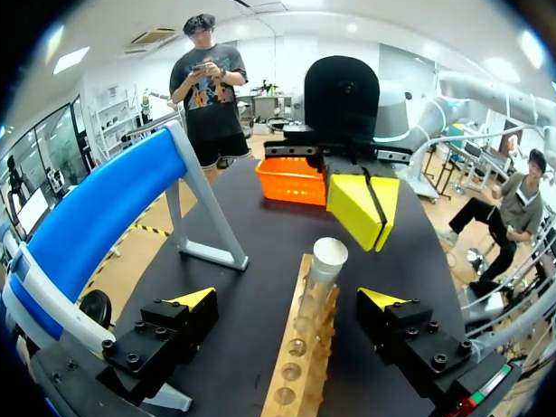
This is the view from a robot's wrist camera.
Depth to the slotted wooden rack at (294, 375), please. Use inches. 5.5 inches.
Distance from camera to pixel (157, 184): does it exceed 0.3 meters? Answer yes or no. No.
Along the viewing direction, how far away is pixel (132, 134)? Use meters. 2.258 meters.
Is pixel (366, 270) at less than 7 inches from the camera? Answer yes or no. No.
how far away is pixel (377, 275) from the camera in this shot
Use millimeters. 324 millimeters.
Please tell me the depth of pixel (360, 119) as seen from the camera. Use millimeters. 147 millimeters.
